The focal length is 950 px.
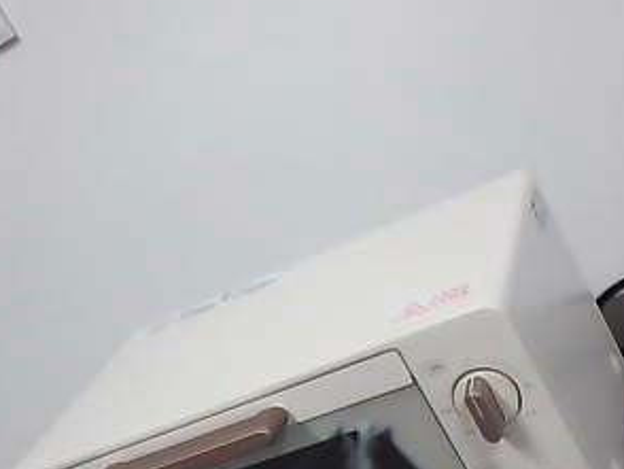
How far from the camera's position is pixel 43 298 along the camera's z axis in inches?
41.14

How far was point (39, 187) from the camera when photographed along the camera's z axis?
99.5cm

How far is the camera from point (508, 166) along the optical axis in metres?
0.869

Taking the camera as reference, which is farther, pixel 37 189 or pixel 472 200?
pixel 37 189

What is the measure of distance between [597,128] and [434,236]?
0.928 feet

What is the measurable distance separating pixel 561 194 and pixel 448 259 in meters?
0.331

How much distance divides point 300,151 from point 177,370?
0.321m

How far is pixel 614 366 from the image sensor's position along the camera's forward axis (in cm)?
65.6

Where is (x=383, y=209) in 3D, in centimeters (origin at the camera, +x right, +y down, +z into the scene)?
(6.8, -2.4, 91.5)

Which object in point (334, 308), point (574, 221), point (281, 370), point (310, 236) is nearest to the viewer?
point (281, 370)

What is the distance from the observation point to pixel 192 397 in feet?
1.933

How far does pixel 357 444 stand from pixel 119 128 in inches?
33.66

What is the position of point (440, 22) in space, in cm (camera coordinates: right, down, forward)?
(11.2, -18.5, 83.6)

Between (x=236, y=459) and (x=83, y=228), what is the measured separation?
48.8 centimetres

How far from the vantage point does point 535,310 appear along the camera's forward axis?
0.539 meters

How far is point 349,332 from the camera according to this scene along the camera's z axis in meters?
0.553

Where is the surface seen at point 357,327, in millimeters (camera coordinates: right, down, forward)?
(26, 54, 549)

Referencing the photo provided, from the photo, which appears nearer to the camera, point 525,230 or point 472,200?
point 525,230

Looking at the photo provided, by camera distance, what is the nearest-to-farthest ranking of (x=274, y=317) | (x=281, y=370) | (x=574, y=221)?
(x=281, y=370), (x=274, y=317), (x=574, y=221)

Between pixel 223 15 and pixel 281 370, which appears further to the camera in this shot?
pixel 223 15

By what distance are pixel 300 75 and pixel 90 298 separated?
0.344 metres

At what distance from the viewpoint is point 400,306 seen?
546 mm

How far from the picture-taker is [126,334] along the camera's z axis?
1039 millimetres
